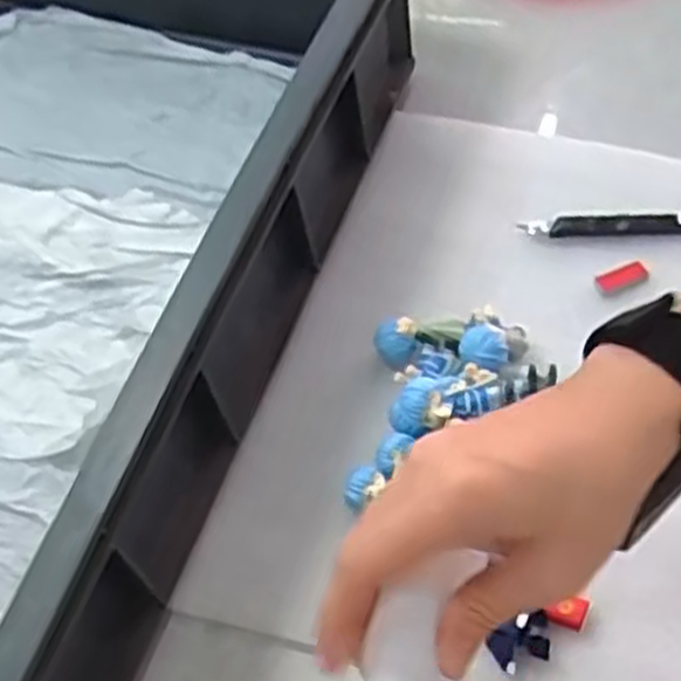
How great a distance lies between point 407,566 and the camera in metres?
0.28

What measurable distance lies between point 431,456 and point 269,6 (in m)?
0.51

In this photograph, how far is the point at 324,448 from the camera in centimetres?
57.4

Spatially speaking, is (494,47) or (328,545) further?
(494,47)

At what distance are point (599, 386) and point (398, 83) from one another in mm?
475

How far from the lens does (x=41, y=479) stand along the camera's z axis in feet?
1.83

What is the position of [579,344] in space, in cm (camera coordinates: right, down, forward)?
(15.3, 0.3, 58.6)

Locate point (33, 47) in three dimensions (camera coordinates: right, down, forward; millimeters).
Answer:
(-240, -229, 808)

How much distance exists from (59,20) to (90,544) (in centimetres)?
53.6

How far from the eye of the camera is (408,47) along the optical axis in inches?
29.25

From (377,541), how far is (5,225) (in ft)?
1.60

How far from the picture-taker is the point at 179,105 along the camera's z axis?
75.3cm

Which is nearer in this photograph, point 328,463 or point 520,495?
point 520,495

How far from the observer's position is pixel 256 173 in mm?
544

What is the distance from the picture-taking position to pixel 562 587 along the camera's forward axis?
283 mm

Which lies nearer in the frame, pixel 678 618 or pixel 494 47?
pixel 678 618

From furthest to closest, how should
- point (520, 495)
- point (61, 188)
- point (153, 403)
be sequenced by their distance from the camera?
point (61, 188) > point (153, 403) > point (520, 495)

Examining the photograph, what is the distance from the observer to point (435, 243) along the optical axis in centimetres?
63.4

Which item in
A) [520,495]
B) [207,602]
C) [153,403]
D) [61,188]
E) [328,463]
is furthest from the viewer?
[61,188]

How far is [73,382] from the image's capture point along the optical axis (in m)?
0.60

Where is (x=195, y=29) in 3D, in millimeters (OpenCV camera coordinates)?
(-108, -237, 773)

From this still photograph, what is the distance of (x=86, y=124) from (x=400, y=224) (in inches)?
10.41

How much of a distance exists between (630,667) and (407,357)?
223mm
